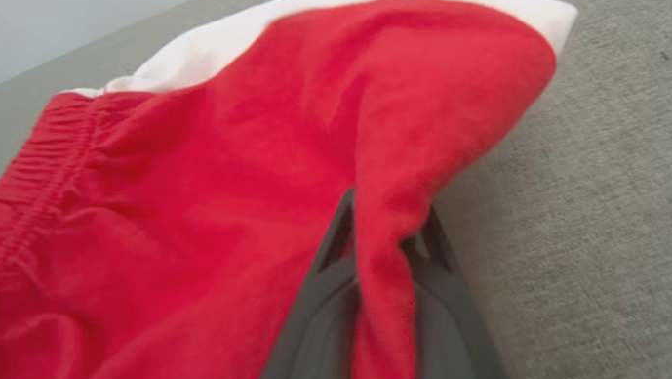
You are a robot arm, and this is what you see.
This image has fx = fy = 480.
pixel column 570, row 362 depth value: 11 centimetres
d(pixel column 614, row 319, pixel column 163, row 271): 12 centimetres
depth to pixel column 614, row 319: 11 centimetres
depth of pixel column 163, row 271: 14 centimetres
